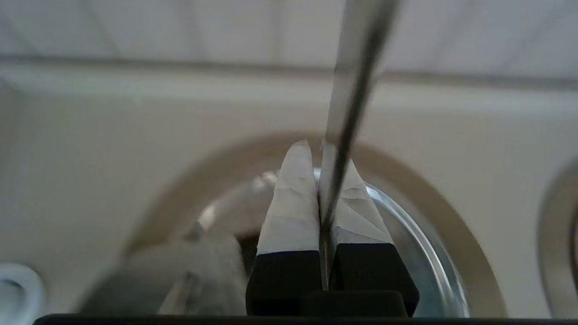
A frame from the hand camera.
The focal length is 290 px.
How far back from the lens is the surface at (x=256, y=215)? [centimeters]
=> 28 cm or so.
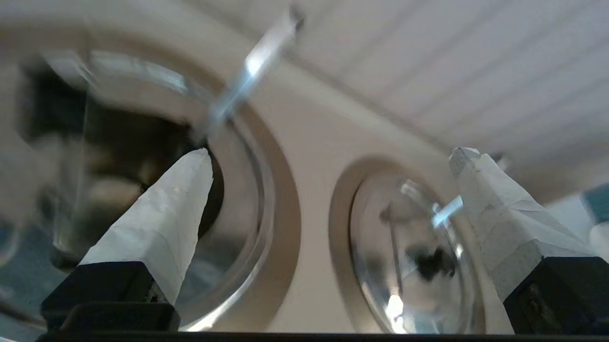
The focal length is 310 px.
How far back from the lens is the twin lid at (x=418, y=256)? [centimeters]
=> 44 cm or so.
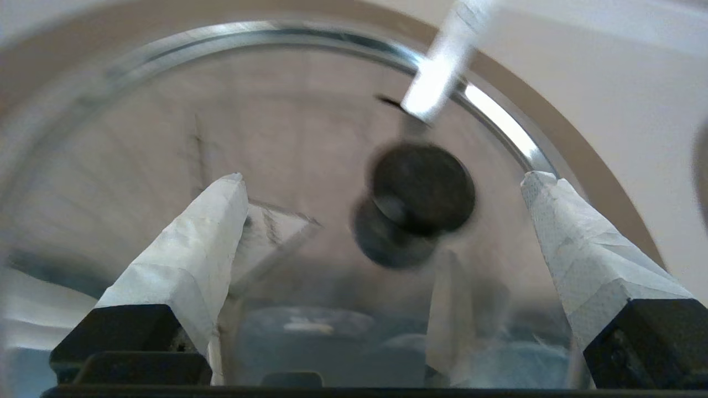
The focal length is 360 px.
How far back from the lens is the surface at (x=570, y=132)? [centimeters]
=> 22 cm or so.
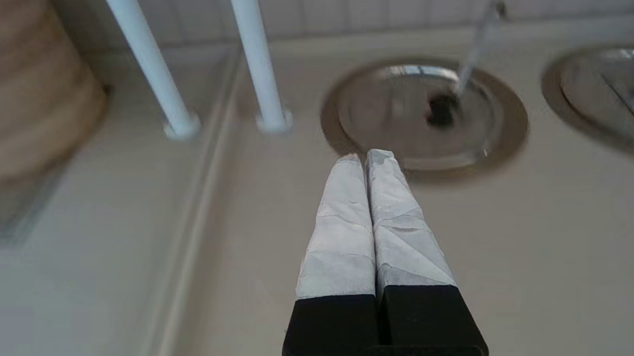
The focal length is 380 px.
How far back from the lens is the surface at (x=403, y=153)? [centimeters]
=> 53 cm or so.
